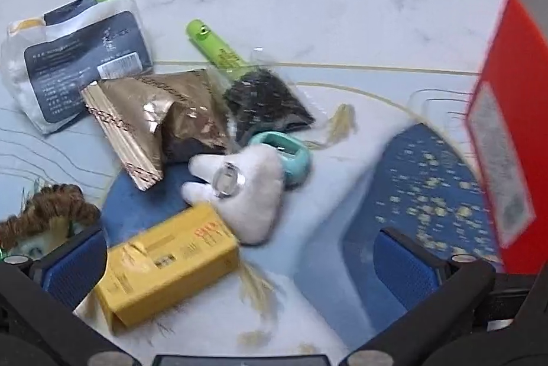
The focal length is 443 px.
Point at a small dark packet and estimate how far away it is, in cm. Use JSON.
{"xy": [266, 99], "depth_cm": 28.1}
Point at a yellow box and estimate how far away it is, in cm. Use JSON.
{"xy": [168, 274], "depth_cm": 20.0}
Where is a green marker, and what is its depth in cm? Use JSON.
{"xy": [216, 45], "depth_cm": 33.2}
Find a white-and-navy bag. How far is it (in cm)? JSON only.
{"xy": [74, 65], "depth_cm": 30.5}
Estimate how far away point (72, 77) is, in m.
0.301
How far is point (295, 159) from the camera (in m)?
0.255
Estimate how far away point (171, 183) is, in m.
0.271
